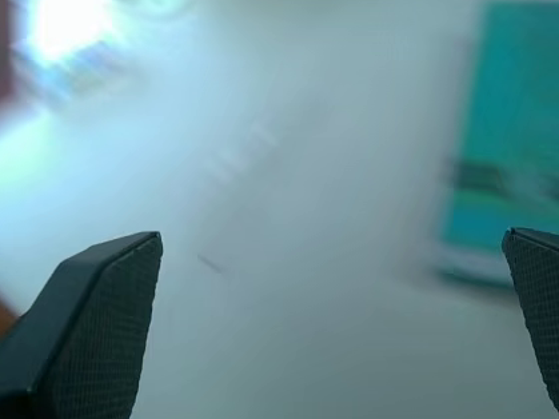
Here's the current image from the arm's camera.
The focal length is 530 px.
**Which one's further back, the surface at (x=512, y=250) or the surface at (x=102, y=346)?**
The surface at (x=512, y=250).

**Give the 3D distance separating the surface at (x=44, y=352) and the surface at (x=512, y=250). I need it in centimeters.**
Approximately 8.4 centimetres.

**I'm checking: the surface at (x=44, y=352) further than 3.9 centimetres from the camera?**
yes

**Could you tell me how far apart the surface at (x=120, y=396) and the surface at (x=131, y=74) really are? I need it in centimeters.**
Just about 40.3 centimetres.

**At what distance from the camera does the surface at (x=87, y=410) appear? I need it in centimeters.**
6.8 centimetres from the camera.

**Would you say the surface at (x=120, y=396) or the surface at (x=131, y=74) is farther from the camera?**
Looks like the surface at (x=131, y=74).

